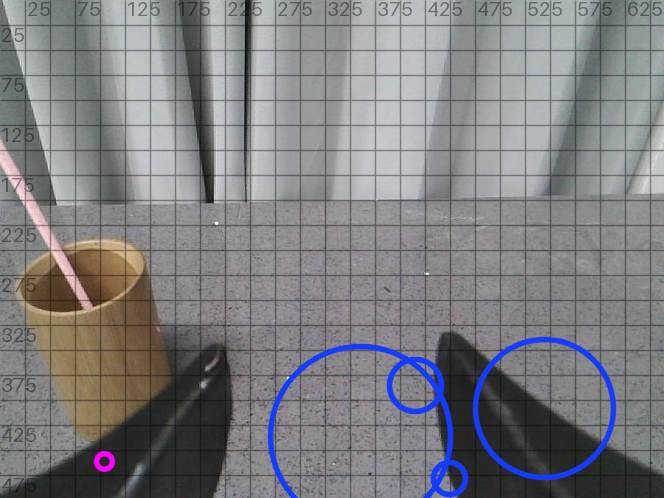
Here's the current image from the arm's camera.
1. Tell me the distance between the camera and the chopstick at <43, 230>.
35.0 centimetres.
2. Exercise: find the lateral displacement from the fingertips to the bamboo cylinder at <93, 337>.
Left 14.9 centimetres.
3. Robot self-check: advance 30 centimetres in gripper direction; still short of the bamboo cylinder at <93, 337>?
No.
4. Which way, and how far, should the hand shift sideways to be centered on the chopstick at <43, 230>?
Left 19.9 centimetres.
